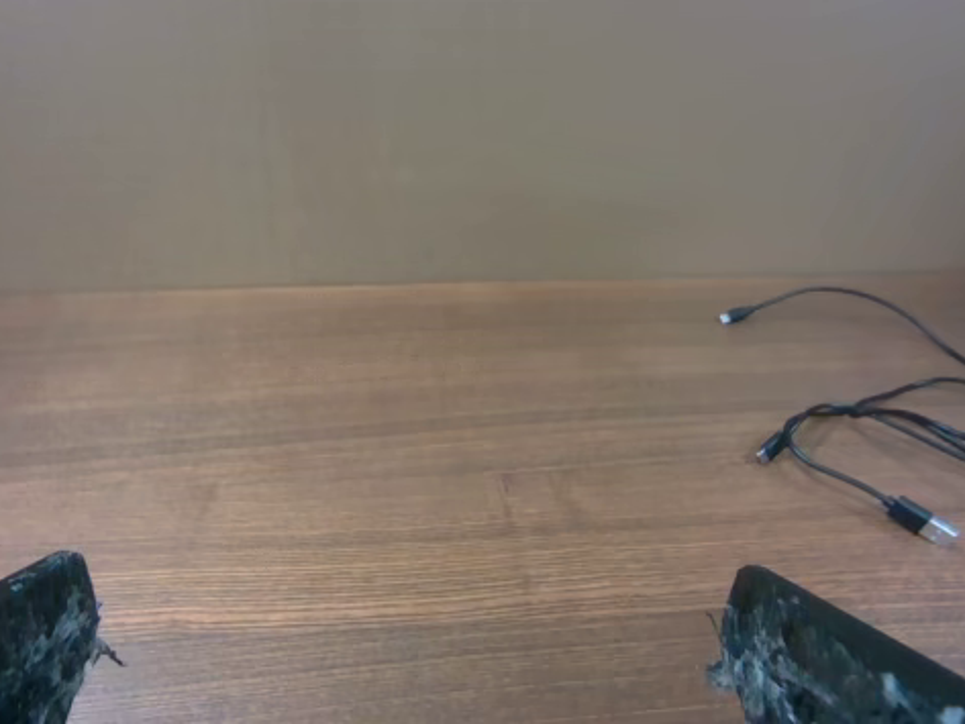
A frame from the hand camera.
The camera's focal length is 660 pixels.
**Question:** left or right of the gripper, the smaller plug seen at column 919, row 521?
(a) right
(b) left
**Answer:** a

**Question:** What's the approach distance from the fingertips to the smaller plug seen at column 919, row 521?
(a) 300 millimeters
(b) 130 millimeters
(c) 198 millimeters
**Answer:** c

